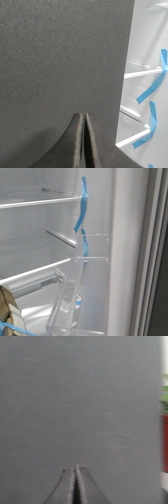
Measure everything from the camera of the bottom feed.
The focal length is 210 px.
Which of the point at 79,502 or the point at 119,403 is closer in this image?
the point at 79,502

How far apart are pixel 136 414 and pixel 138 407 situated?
1.6 centimetres

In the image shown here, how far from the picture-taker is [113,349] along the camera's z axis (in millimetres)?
400

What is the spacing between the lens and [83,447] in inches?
15.50

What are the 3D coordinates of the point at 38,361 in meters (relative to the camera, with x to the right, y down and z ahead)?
(-0.068, -0.088, 0.316)

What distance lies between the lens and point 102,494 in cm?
8.5

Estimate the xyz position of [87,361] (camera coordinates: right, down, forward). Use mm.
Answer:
(5, -101, 370)

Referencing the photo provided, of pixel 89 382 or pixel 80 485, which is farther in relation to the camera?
pixel 89 382

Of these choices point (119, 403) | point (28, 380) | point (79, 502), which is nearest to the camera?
point (79, 502)

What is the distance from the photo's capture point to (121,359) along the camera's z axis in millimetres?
416

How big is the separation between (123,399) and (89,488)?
1.195 ft

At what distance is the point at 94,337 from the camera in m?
0.37

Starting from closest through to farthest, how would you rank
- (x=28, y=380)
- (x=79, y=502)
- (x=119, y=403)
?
1. (x=79, y=502)
2. (x=28, y=380)
3. (x=119, y=403)

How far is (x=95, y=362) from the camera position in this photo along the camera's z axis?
38.2cm

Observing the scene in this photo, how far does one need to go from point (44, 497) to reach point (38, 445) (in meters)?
0.10

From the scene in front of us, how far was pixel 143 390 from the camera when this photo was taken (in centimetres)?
46.0

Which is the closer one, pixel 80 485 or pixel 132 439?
pixel 80 485

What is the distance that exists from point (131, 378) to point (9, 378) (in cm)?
25.0

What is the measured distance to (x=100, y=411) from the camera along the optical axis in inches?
16.07

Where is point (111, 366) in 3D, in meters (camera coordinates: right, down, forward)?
(0.052, -0.101, 0.405)

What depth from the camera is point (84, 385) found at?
37.5 cm

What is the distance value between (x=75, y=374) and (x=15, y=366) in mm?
104

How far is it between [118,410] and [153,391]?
3.94 inches
